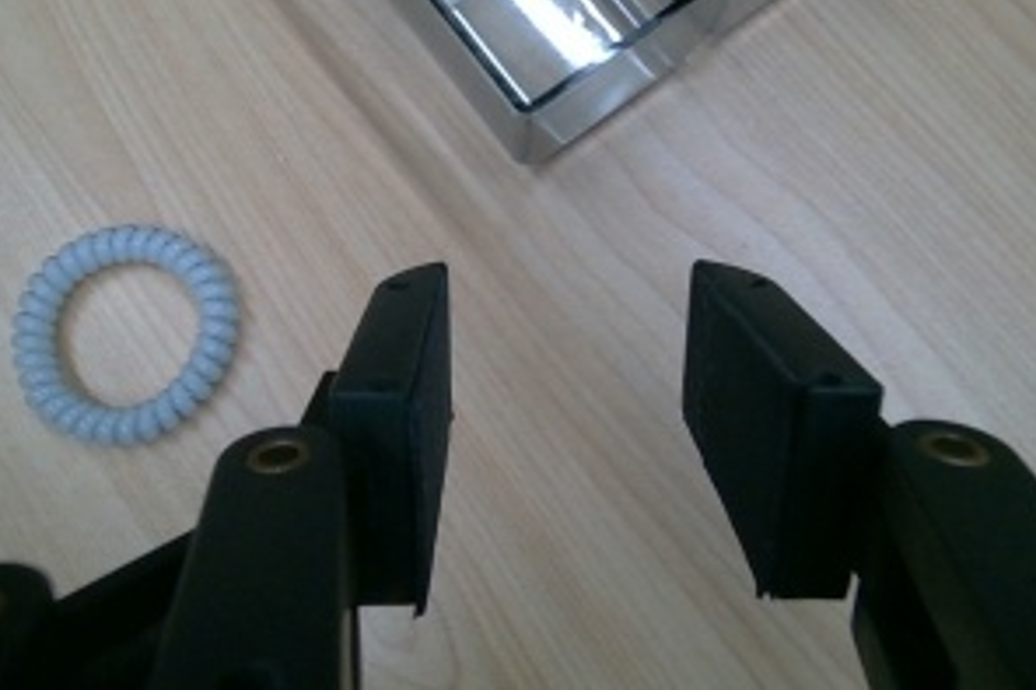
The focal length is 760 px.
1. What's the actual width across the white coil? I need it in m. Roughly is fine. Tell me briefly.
Approximately 0.05 m.
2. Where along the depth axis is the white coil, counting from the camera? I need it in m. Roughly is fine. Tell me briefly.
0.18 m.
